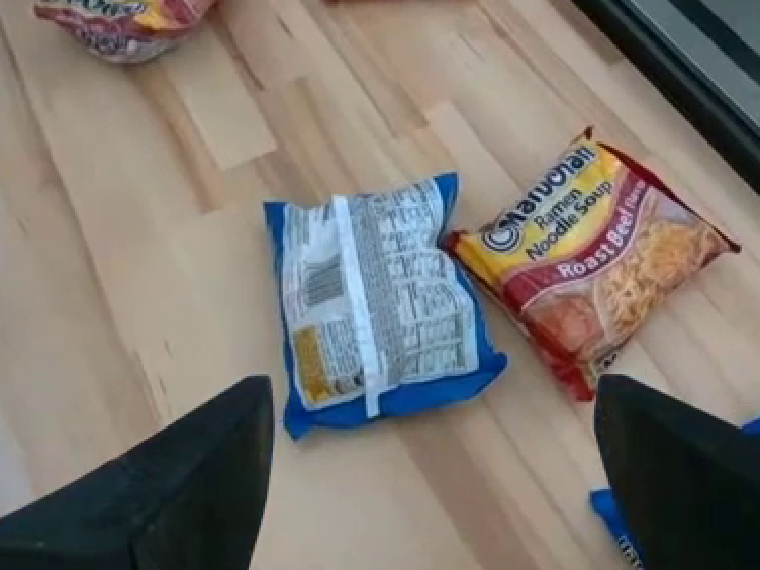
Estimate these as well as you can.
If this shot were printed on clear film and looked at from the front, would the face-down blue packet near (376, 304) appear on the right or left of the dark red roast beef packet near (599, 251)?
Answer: Left
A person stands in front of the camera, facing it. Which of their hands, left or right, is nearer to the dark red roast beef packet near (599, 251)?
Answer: Left
